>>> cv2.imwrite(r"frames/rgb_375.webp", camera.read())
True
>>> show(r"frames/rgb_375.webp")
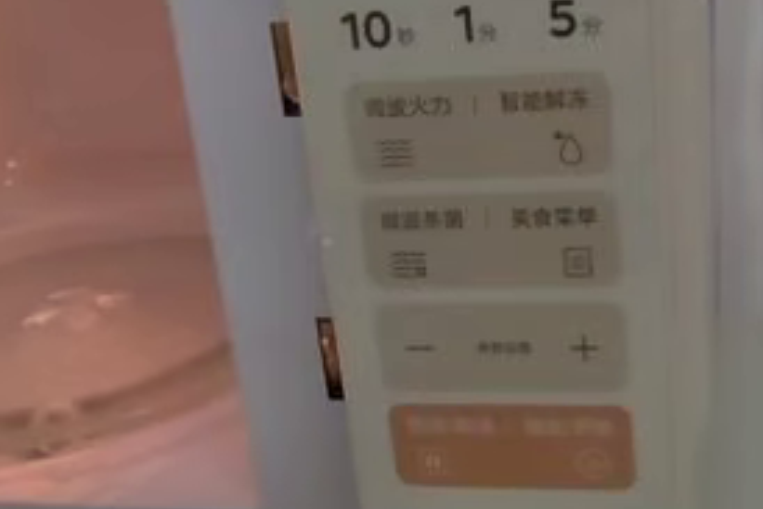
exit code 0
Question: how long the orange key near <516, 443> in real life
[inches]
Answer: 2.3 inches

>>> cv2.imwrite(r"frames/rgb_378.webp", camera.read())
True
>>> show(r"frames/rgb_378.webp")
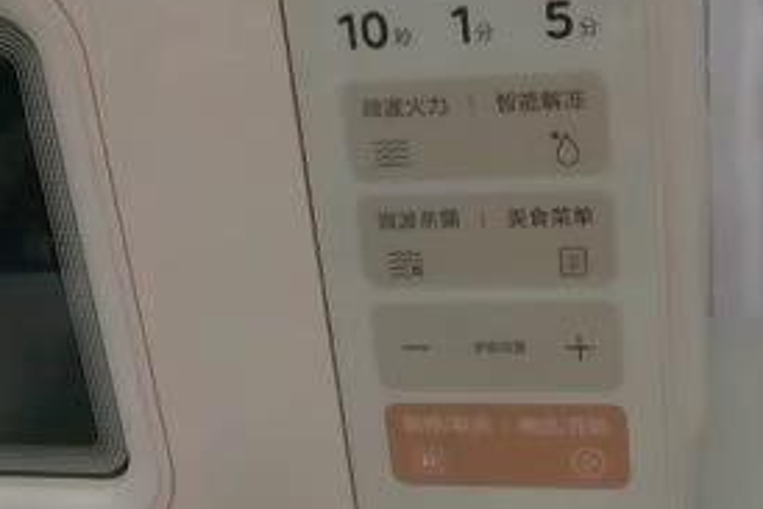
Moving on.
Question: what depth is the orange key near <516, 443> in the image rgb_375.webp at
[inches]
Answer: 10.2 inches

